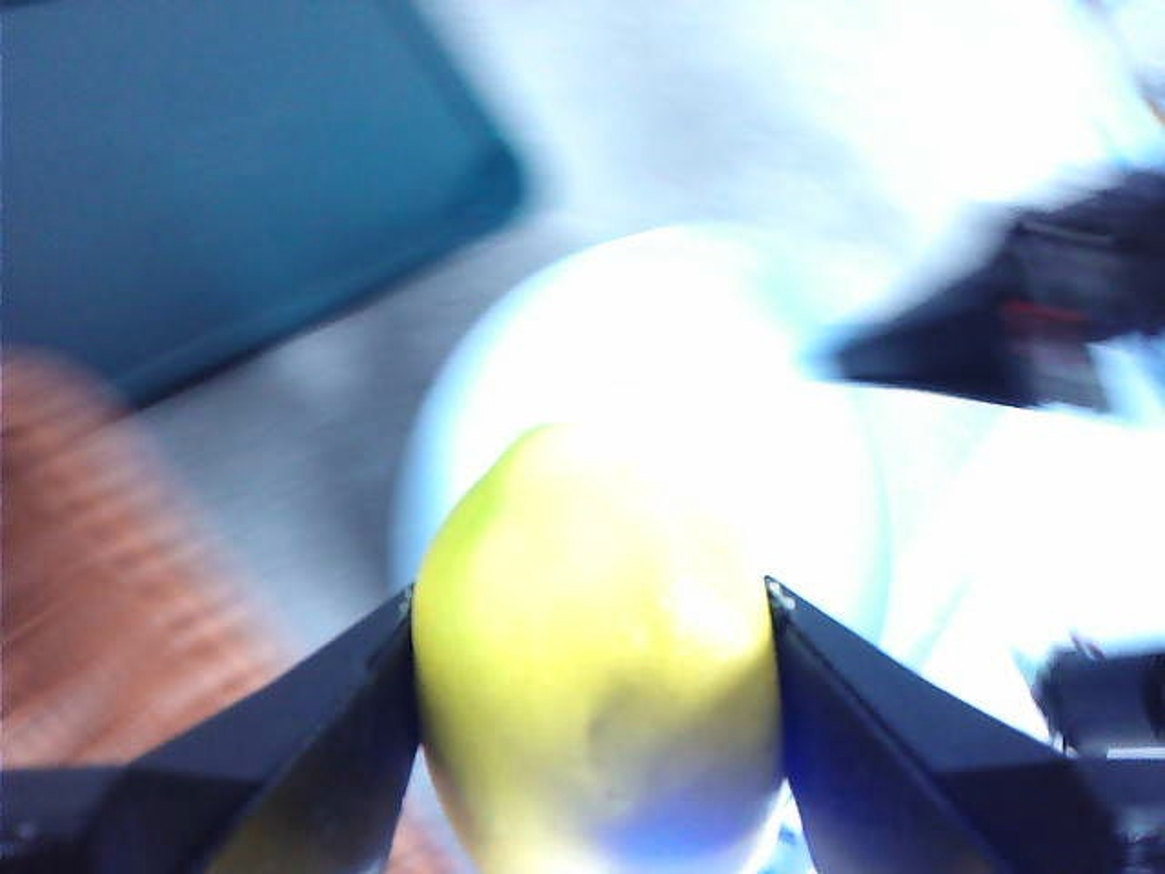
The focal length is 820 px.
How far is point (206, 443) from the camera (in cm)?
30.0
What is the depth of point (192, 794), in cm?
7.5
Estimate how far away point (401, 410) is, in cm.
34.0
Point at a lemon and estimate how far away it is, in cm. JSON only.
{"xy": [597, 665], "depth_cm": 9.8}
